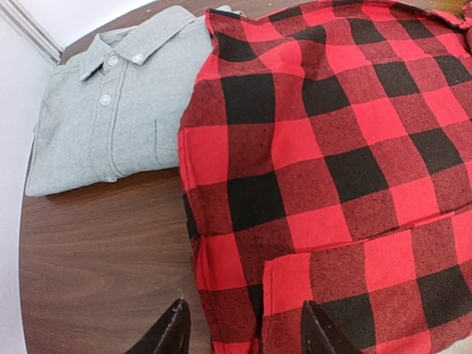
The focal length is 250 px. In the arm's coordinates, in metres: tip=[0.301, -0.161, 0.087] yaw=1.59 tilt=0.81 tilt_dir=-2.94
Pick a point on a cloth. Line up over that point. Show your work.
Cloth: at (325, 136)
Where the gripper would land: (261, 299)
Offset right in the picture ≈ 0.052 m
Offset up in the picture ≈ 0.121 m
Picture right, in the arm's axes = (cos(yaw), sin(yaw)) = (cos(1.59), sin(1.59)) = (-0.019, 1.000)
Picture up, in the arm's axes = (-sin(yaw), cos(yaw)) = (-1.000, -0.019)
Move = offset right · picture right + offset up · picture up = 0.052 · (-0.019, 1.000) + 0.121 · (-1.000, -0.019) = (-0.122, 0.050) m
New position = tip + move = (0.301, -0.161) + (-0.122, 0.050) = (0.179, -0.111) m
Distance to move = √((-0.122)² + 0.050²) = 0.132 m
Lined up before the move (within 0.02 m)? 0.132 ≥ 0.02, so no
